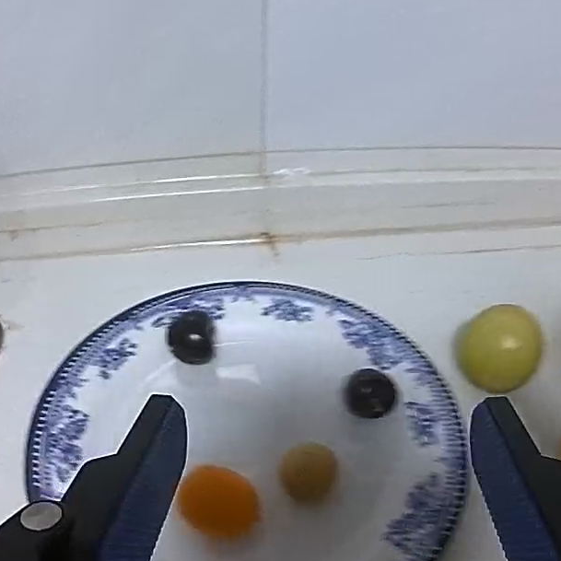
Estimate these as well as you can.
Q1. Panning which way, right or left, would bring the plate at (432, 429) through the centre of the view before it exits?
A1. right

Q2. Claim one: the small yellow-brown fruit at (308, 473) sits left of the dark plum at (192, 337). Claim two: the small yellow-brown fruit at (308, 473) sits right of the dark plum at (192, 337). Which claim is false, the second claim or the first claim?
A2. the first claim

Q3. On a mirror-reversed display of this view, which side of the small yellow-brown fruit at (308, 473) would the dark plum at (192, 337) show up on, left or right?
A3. right

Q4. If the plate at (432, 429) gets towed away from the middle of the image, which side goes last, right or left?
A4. left

